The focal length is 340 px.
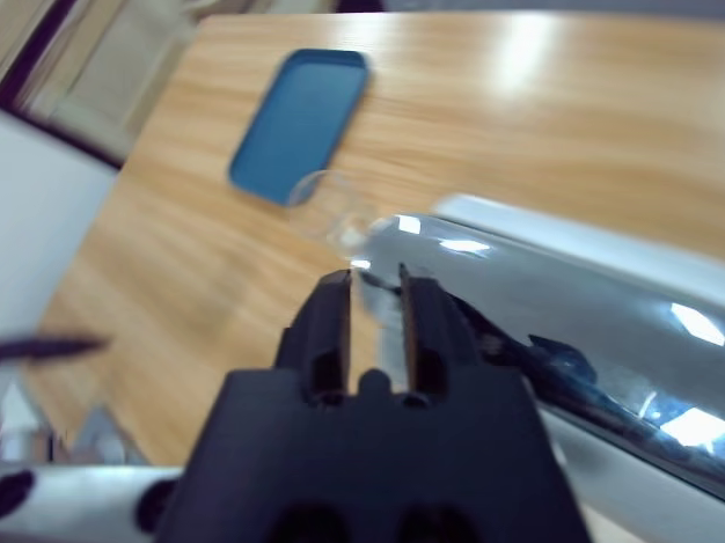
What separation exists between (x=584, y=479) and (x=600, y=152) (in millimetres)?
331

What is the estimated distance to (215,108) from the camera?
616mm

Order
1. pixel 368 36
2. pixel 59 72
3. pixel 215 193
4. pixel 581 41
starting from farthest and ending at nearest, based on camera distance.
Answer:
1. pixel 59 72
2. pixel 215 193
3. pixel 368 36
4. pixel 581 41

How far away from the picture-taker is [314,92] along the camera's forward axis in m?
0.520

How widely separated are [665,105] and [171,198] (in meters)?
0.665

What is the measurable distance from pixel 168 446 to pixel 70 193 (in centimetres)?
54.4

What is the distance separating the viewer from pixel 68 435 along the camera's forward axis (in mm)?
527

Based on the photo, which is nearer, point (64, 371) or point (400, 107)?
point (400, 107)

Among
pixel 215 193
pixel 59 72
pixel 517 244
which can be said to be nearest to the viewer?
pixel 517 244

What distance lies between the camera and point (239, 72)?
0.618 m

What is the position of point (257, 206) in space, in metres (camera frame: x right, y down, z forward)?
(-0.150, -0.093, 0.504)

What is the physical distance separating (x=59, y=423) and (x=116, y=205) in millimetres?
386

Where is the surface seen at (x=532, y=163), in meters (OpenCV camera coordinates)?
(0.175, -0.111, 0.356)

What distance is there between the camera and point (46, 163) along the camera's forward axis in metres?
0.640

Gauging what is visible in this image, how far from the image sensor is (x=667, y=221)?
0.290 meters

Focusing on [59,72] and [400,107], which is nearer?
[400,107]

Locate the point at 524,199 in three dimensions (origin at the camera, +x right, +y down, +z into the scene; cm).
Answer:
(16.4, -7.3, 34.8)

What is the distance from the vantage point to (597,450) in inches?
4.01

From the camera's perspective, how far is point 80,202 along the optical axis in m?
0.696

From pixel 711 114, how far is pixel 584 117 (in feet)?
0.346

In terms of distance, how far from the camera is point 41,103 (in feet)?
2.326
